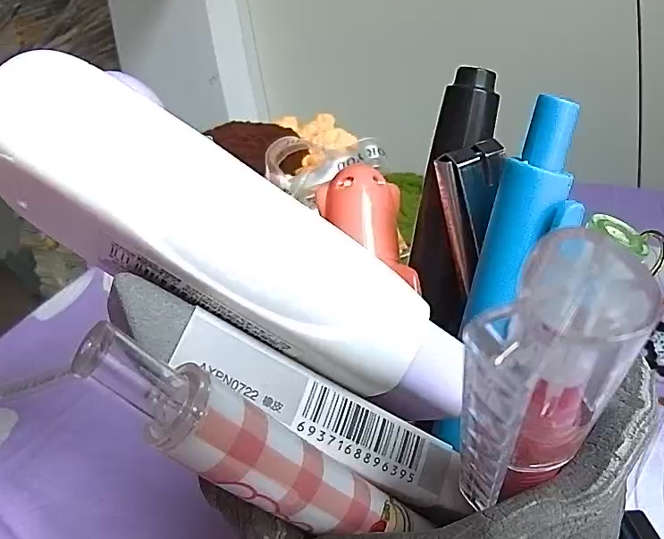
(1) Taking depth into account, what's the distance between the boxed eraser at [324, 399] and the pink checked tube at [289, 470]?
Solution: 1.1 centimetres
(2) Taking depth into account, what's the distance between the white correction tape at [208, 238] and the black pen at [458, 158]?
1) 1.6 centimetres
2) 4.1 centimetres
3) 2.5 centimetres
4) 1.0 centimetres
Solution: 2)
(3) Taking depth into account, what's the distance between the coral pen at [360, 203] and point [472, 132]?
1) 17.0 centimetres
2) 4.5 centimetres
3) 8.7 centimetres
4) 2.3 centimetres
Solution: 4)
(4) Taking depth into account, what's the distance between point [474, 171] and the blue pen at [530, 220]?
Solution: 1.5 centimetres
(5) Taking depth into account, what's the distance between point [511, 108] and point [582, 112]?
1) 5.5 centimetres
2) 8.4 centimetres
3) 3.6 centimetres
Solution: 2)
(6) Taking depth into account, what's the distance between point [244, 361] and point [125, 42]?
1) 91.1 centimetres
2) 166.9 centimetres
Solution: 1)
